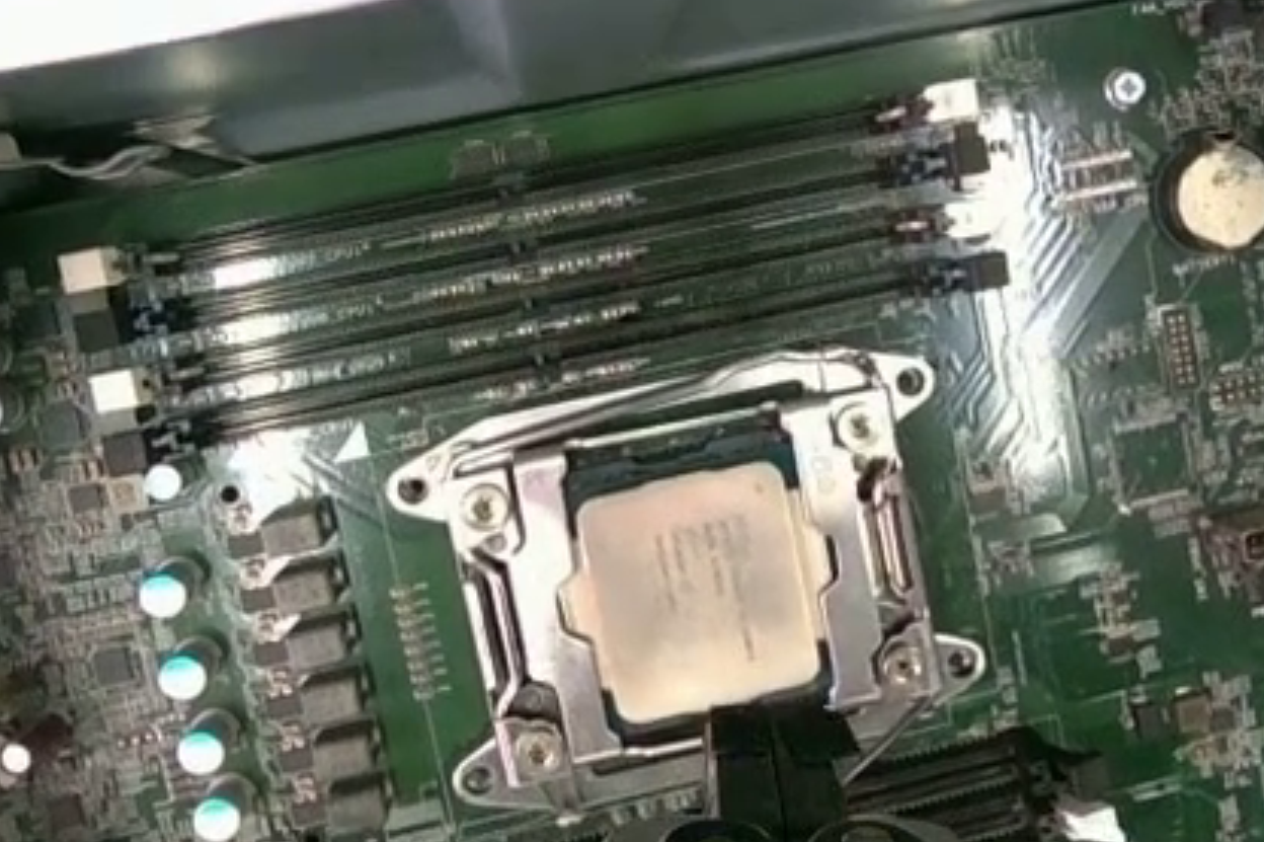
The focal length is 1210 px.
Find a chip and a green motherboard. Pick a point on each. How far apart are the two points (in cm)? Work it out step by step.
Chip: pixel (691, 597), depth ~ 21.8 cm
Green motherboard: pixel (65, 399), depth ~ 21.2 cm
Difference across the image ~ 11.6 cm
Depth difference = 21.8 - 21.2 = 0.6 cm
Distance = sqrt(difference across the image**2 + depth difference**2) = sqrt(11.6**2 + 0.6**2) = 11.6 cm
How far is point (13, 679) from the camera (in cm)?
21.3
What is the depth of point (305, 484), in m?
0.22
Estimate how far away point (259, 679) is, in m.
0.22
